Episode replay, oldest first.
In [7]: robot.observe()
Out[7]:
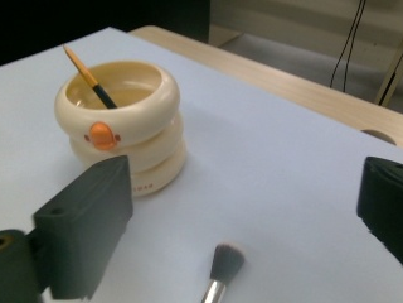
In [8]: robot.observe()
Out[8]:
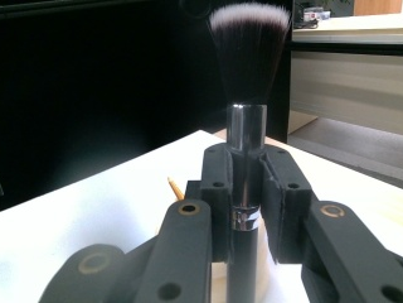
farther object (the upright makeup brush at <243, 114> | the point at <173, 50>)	the point at <173, 50>
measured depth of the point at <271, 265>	29.9cm
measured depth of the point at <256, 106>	8.2cm
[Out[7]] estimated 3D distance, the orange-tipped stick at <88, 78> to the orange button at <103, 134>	7.1cm
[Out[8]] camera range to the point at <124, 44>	100.8cm
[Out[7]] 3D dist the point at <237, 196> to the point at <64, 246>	21.0cm
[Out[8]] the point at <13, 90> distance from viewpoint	92.4cm
